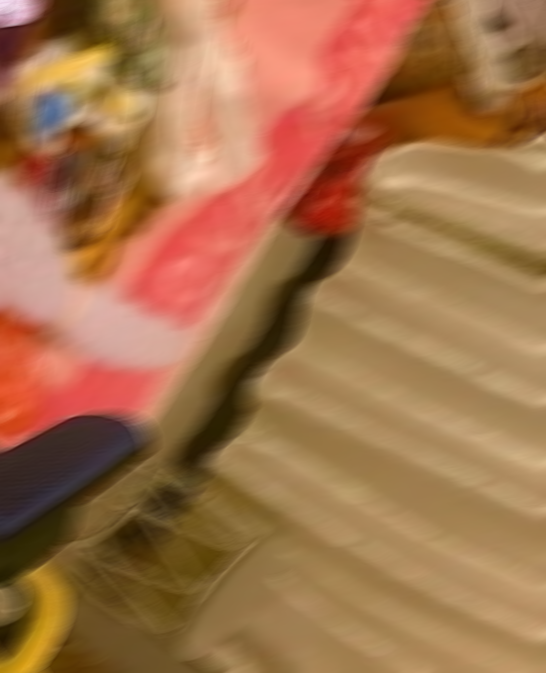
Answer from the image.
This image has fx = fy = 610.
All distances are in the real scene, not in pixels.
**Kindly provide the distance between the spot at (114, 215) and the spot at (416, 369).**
~1.21 meters.

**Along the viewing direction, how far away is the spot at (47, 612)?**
~0.44 meters.

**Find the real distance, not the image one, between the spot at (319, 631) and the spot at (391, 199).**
~1.09 meters.

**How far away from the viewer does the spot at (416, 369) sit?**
~1.45 meters.

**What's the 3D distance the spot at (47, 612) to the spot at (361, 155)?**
~1.30 meters.

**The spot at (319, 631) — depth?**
~1.36 meters.

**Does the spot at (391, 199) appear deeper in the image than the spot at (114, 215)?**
Yep.

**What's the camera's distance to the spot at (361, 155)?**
~1.47 meters.

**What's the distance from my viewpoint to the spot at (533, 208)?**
~1.34 meters.

